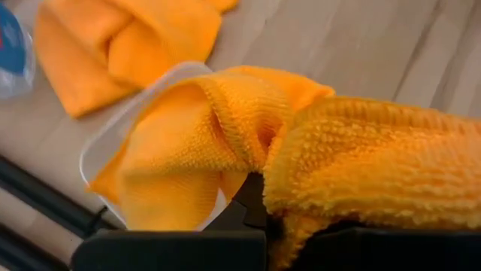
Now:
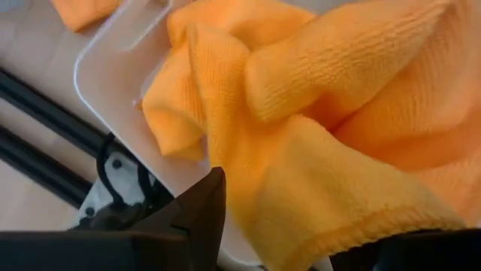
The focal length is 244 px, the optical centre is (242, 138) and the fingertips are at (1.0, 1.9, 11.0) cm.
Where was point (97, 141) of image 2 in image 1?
[85, 220]
